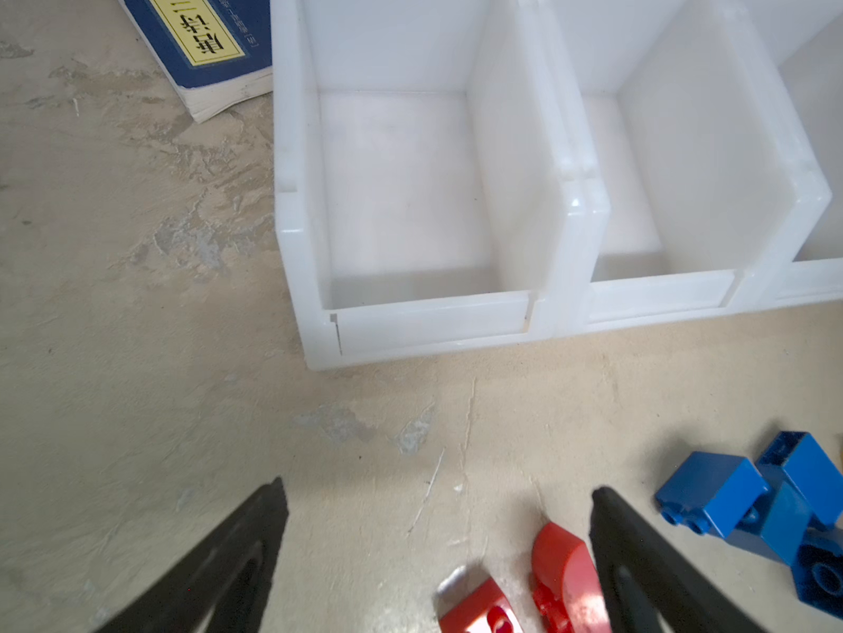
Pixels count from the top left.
Measured sideways from the fingers, the position of the blue lego at pixel (715,486) is 140 millimetres to the right.
The approach depth from the fingertips to the blue book is about 192 millimetres.
The blue book lies to the gripper's left.
Moving straight along its axis, the tool tip reaches the level of the blue lego at pixel (715,486) after 59 millimetres.
